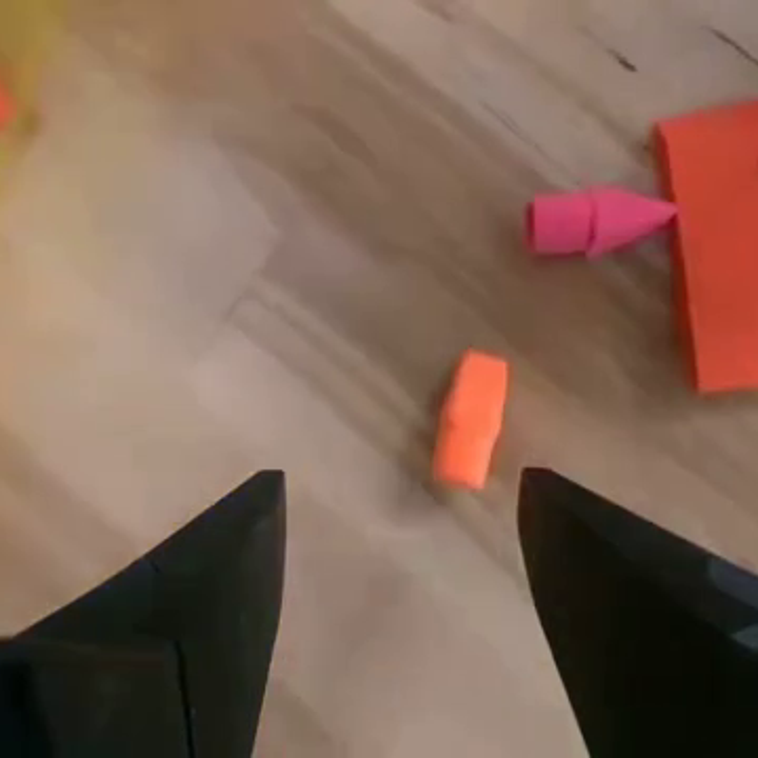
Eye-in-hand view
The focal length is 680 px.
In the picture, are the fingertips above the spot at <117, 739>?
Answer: Yes
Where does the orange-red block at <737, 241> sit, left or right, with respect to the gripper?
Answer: Right
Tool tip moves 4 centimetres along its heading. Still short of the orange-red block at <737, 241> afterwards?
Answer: No
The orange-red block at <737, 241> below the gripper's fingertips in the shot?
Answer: No
